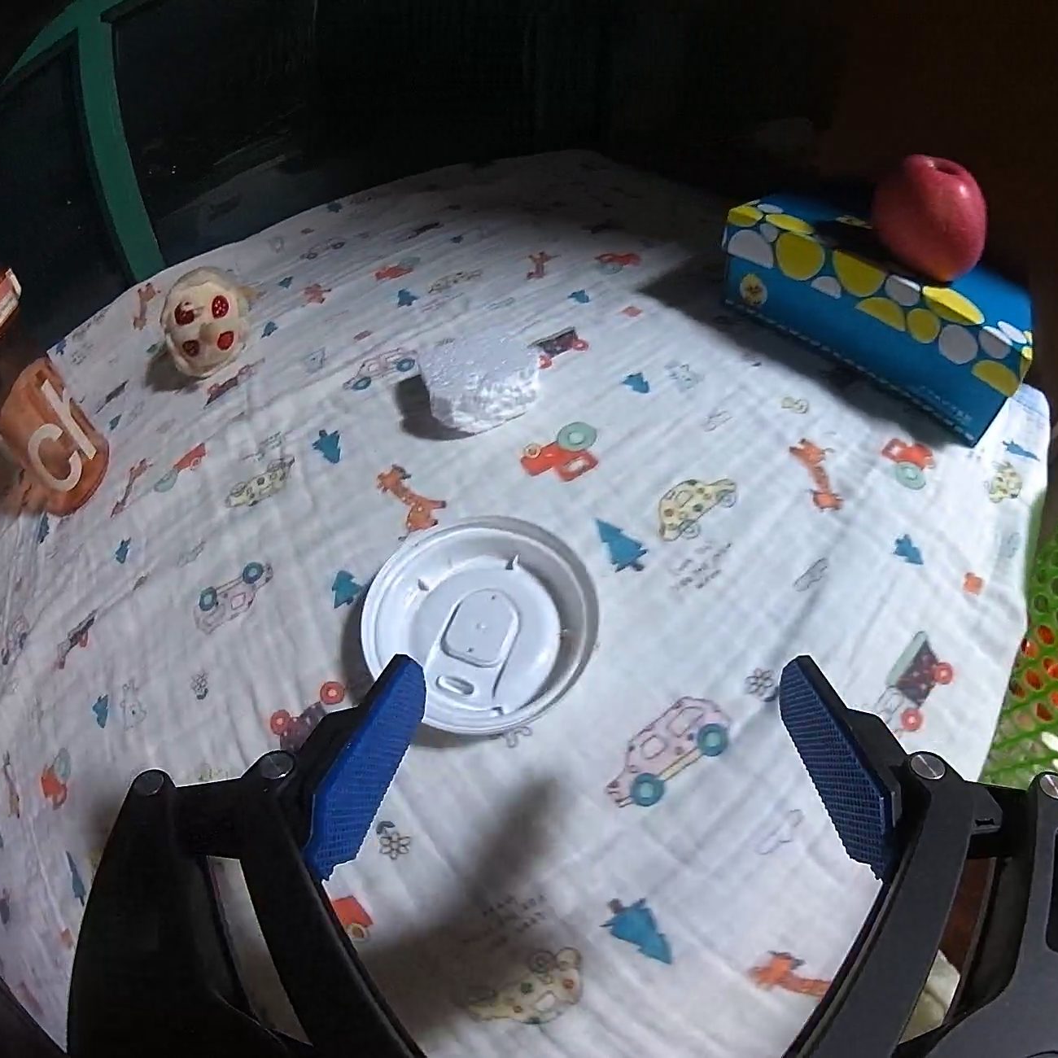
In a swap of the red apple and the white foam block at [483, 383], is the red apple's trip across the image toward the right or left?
left

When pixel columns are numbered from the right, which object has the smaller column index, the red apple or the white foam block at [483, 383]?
the red apple

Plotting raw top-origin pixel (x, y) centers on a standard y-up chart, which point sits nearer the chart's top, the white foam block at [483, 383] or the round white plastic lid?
the round white plastic lid

